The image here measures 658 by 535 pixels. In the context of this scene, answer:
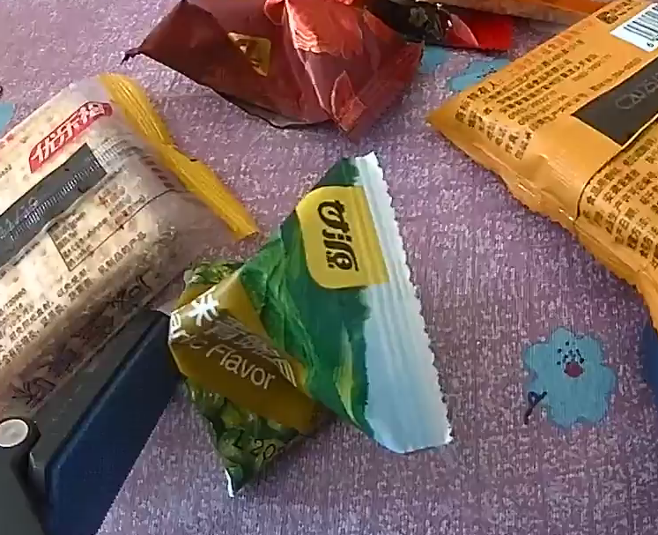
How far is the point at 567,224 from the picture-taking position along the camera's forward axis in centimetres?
10.8

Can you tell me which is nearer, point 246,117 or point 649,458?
point 649,458

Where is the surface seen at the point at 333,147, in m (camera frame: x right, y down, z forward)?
(0.001, -0.031, 0.141)

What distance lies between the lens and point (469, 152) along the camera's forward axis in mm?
129

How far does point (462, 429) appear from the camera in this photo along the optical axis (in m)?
0.107

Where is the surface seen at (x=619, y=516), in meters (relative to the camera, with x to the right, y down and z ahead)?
(0.056, 0.055, 0.093)

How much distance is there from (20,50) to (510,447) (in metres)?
0.215

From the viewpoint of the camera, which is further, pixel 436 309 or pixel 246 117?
pixel 246 117

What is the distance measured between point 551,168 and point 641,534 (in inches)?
3.20

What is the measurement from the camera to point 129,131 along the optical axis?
132 mm

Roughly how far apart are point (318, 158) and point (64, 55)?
0.113 m

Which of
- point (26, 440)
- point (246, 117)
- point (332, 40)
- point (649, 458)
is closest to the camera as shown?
point (26, 440)

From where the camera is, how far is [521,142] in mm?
109

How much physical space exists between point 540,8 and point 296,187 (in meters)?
0.090

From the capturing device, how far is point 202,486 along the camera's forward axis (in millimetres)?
109

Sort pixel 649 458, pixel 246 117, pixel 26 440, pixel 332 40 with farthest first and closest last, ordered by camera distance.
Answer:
pixel 246 117 > pixel 332 40 > pixel 649 458 > pixel 26 440

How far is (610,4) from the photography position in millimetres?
128

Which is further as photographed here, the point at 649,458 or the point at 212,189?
the point at 212,189

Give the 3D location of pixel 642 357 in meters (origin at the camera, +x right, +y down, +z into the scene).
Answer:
(0.066, 0.022, 0.103)

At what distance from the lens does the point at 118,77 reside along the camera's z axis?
0.154 meters

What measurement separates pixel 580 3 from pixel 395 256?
0.106 meters

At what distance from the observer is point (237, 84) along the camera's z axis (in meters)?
0.138

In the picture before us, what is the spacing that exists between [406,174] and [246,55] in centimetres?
5.1
